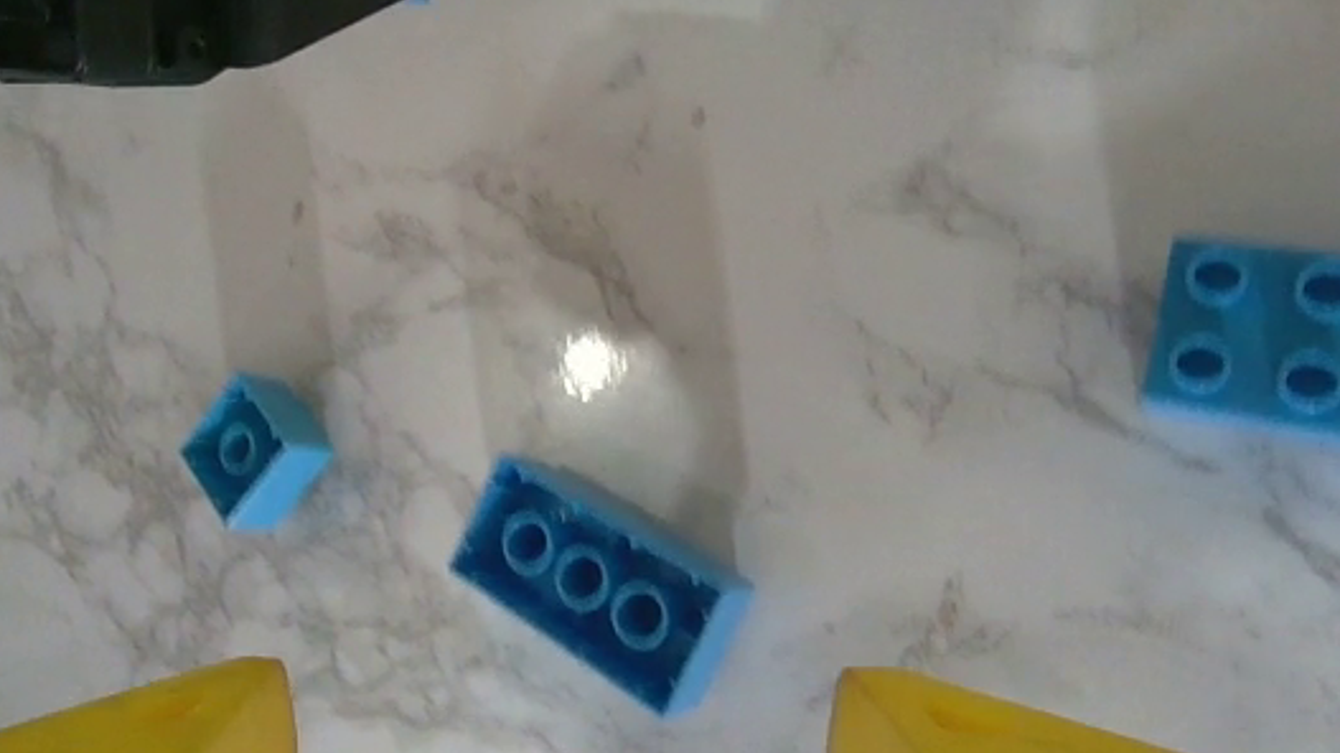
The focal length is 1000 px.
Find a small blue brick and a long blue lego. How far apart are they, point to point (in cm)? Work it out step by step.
Small blue brick: at (575, 560), depth ≈ 22.8 cm
Long blue lego: at (1259, 326), depth ≈ 17.3 cm
Difference across the image ≈ 13.0 cm
Depth difference = 22.8 − 17.3 = 5.5 cm
Straight-line distance = √(difference across the image² + depth difference²) = √(13.0² + 5.5²) = 14.1 cm
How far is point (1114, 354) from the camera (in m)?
0.201
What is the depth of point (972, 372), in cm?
21.3
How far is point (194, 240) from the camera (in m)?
0.339
